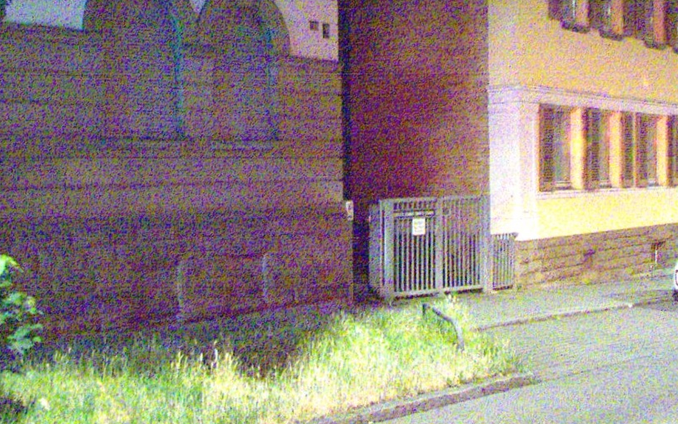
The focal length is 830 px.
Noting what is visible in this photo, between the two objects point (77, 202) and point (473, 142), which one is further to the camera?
point (473, 142)

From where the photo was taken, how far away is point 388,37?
17.1 metres

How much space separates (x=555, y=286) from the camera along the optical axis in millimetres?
15679

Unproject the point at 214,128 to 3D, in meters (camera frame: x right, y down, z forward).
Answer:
(-1.51, -0.97, 9.89)

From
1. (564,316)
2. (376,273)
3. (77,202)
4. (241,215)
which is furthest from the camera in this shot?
(376,273)

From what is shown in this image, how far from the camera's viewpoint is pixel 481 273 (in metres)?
14.4

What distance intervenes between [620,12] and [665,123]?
10.5ft

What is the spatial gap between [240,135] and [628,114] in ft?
35.1

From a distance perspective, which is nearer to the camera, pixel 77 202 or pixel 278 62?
pixel 77 202

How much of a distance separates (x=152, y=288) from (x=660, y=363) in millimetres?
5343

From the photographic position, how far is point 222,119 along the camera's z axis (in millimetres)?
10169

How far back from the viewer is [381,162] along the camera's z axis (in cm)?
1736

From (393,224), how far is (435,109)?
4.55 metres

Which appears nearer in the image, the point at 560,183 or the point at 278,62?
the point at 278,62

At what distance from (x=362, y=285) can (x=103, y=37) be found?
6.81 m

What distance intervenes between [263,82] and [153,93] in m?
1.80

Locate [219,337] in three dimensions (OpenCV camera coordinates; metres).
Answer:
(-1.15, 1.15, 7.81)

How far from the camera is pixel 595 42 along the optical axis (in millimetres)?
17208

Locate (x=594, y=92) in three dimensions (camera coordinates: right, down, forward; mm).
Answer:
(4928, -2256, 17229)

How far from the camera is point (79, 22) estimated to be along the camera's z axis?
848 cm

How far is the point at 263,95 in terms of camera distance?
10.7 metres

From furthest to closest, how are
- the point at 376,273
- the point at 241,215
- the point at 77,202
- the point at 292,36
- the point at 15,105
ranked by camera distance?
1. the point at 376,273
2. the point at 292,36
3. the point at 241,215
4. the point at 77,202
5. the point at 15,105

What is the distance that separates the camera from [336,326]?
7.89m
